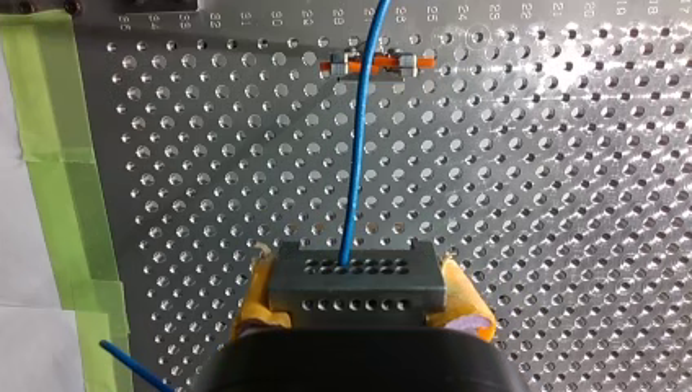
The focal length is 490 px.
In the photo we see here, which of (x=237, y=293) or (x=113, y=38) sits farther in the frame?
(x=237, y=293)

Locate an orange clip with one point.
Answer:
(376, 64)

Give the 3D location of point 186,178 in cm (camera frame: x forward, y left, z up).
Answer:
(35.2, 11.5, 2.2)

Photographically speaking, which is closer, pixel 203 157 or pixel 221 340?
pixel 203 157

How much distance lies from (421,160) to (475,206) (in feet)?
0.172

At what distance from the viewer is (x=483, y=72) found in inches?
12.86

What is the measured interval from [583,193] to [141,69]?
12.47 inches

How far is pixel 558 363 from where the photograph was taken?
39.4 cm

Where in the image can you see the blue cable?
(354, 164)

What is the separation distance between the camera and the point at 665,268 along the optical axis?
36.8 centimetres

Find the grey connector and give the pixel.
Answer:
[356,283]

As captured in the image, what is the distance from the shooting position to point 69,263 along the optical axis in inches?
14.68

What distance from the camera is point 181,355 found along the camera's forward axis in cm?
39.6

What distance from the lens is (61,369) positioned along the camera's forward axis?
1.323ft

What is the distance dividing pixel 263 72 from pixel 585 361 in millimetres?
331

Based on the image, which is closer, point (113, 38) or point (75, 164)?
point (113, 38)

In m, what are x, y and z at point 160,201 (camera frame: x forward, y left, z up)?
(0.357, 0.136, 0.006)

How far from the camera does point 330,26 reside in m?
0.319

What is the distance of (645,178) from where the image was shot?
34.7 centimetres

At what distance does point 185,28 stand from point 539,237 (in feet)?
0.936
